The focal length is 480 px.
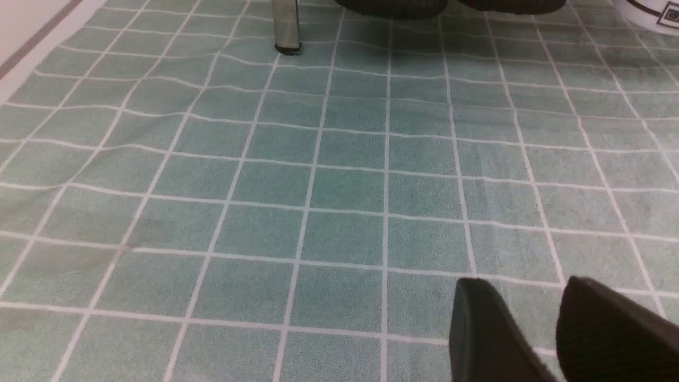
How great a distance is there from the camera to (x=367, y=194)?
302 millimetres

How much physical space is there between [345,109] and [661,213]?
0.220 m

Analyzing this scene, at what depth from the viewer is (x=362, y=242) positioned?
0.275 m

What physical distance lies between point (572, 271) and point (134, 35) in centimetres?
40.6

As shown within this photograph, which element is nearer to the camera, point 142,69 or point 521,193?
point 521,193

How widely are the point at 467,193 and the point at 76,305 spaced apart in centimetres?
22.9

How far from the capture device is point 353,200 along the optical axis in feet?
0.977

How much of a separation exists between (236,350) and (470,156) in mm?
199

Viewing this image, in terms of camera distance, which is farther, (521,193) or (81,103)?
(81,103)

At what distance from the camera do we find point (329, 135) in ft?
1.127

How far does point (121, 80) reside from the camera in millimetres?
386

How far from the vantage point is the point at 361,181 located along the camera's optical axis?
0.311 m

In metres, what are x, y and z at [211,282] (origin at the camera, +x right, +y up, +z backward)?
(-0.069, -0.045, -0.254)

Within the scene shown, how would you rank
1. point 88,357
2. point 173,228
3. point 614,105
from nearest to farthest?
point 88,357, point 173,228, point 614,105

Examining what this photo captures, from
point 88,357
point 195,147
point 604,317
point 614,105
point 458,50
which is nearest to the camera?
point 604,317

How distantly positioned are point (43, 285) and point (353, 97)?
0.241m

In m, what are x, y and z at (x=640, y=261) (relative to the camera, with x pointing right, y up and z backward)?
(0.166, -0.036, -0.269)

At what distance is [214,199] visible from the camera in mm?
297

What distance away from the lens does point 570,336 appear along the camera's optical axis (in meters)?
0.109

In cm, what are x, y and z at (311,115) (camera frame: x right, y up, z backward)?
(-2.3, 6.1, -35.8)

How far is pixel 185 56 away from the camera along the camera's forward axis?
1.357 feet

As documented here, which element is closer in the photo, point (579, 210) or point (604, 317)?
point (604, 317)
